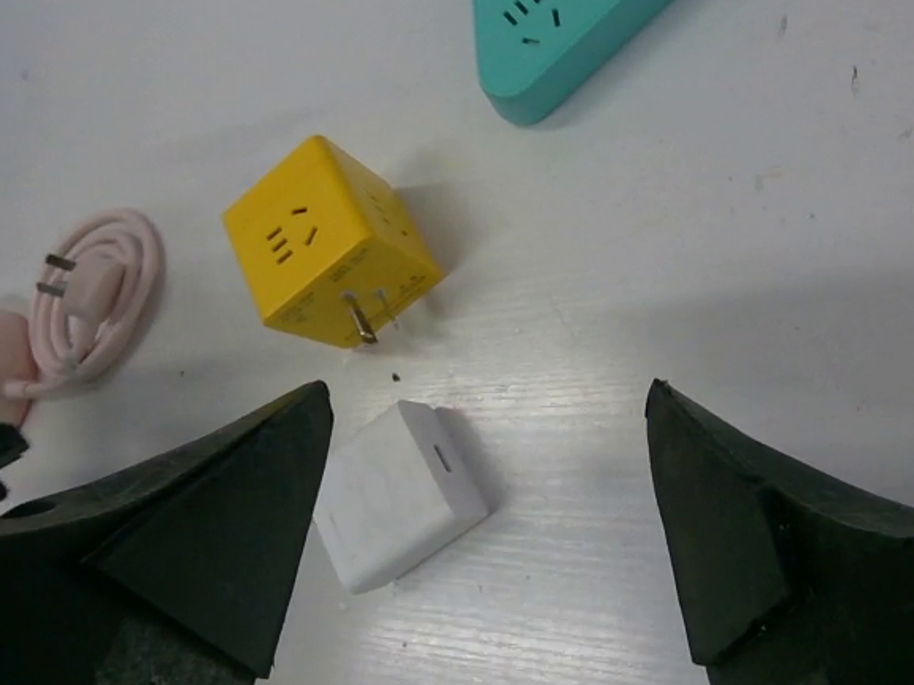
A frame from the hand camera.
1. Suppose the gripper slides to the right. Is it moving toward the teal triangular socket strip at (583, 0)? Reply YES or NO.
YES.
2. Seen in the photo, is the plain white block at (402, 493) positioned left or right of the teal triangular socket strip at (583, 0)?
Left.
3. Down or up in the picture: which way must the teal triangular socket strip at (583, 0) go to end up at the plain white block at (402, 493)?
Down.
